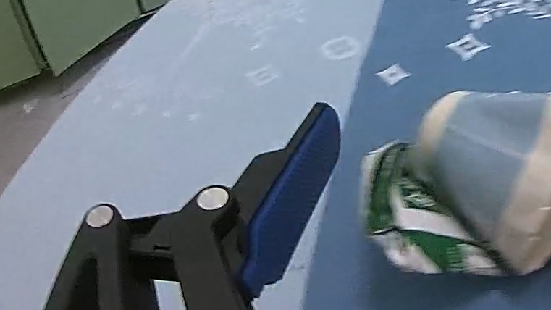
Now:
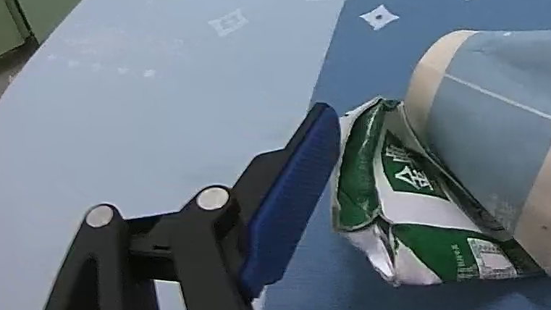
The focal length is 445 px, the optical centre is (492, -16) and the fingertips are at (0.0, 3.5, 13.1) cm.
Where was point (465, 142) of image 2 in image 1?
[459, 174]
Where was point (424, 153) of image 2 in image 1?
[429, 182]
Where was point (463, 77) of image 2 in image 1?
[459, 128]
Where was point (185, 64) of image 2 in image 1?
[226, 110]
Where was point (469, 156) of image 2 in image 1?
[461, 185]
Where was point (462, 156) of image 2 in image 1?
[456, 185]
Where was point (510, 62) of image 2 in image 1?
[491, 116]
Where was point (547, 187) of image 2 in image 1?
[514, 206]
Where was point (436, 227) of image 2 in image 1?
[437, 234]
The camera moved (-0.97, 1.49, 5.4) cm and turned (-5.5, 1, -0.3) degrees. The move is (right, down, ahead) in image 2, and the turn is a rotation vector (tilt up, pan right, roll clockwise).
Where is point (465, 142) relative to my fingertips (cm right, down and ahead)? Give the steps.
Same point in image 1: (459, 174)
Lens distortion: too large to triangulate
Depth by eye ≈ 13.8 cm
Right of the camera ≈ -0.9 cm
Down from the camera ≈ 5.1 cm
From the fingertips = (right, down, depth) - fingertips = (-0.9, 5.1, 13.8) - (0.0, 3.5, 13.1) = (-0.9, 1.6, 0.7) cm
Between the fingers? maybe
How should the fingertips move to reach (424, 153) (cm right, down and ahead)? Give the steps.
Same point in image 1: (429, 182)
Lens distortion: too large to triangulate
Depth by eye ≈ 14.5 cm
Right of the camera ≈ -2.4 cm
Down from the camera ≈ 5.8 cm
From the fingertips = (right, down, depth) - fingertips = (-2.4, 5.8, 14.5) - (0.0, 3.5, 13.1) = (-2.4, 2.3, 1.4) cm
Between the fingers? no
